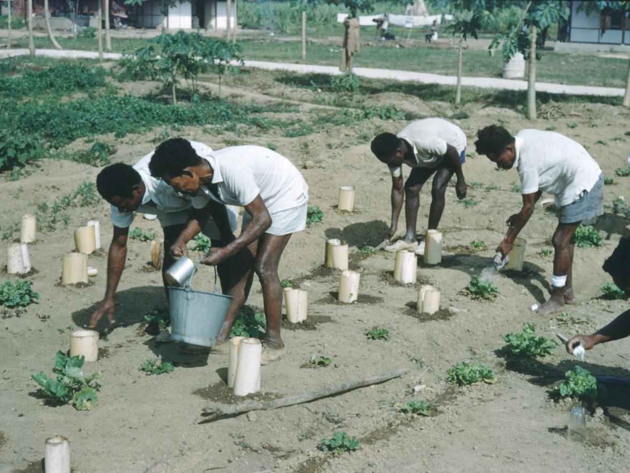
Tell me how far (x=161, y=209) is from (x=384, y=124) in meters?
8.21

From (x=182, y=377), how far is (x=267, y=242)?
1045mm

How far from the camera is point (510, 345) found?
18.2 feet

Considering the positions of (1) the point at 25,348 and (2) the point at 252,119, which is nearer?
(1) the point at 25,348

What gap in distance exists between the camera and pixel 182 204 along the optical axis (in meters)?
5.24

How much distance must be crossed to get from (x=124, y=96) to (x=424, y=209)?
8499 mm

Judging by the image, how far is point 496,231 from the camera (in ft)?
28.9

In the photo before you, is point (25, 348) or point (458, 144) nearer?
point (25, 348)

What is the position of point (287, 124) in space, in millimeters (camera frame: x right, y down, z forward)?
(-484, -1954, 13287)

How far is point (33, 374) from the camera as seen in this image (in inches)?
195

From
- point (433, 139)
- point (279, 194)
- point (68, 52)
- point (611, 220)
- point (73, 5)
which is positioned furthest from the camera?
point (73, 5)

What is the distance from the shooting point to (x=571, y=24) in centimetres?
3120

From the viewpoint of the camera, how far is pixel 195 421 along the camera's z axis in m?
4.38

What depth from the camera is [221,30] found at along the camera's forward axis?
128 ft

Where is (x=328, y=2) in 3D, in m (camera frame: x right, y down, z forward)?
(0.36, -6.18, 20.09)

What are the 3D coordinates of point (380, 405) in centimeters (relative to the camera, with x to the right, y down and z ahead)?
(42, 108, 487)

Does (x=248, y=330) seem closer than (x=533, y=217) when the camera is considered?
Yes

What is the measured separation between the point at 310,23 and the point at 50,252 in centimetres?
3940

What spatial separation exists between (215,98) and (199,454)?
12.8 meters

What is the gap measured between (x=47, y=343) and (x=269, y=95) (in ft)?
39.8

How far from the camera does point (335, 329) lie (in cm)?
589

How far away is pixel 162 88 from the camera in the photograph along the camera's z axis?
16.6 metres

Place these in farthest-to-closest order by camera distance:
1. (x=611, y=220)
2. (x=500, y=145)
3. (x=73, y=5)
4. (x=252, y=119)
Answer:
(x=73, y=5)
(x=252, y=119)
(x=611, y=220)
(x=500, y=145)
